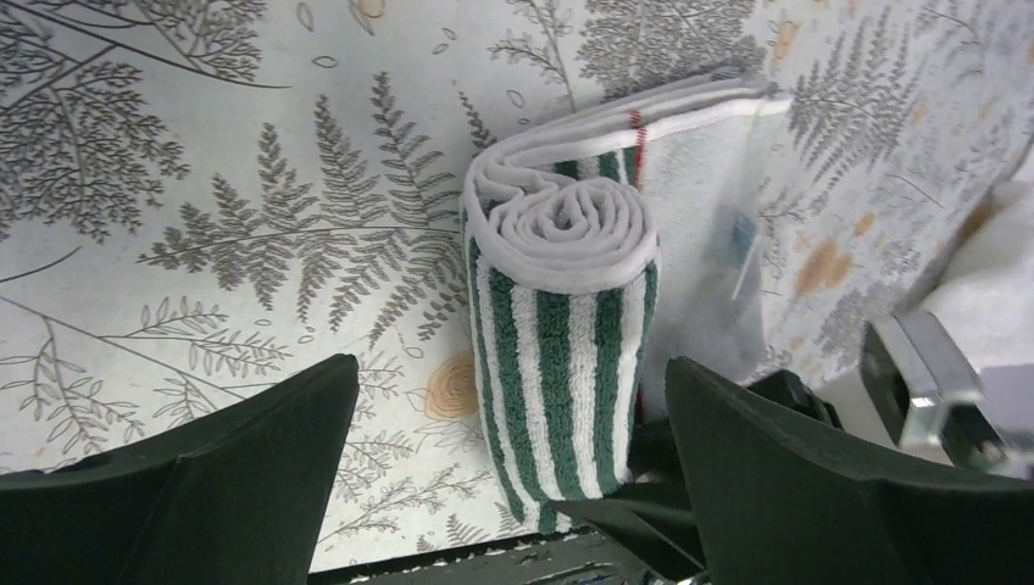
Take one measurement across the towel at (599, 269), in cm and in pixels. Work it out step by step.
Actual size ~ 20.9 cm
Edge pixels: (543, 531), (637, 95)
Size in pixels = sqrt((637 - 543)**2 + (531 - 95)**2) = 446 px
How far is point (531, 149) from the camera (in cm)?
19.1
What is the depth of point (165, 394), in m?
0.173
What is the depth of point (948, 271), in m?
0.552
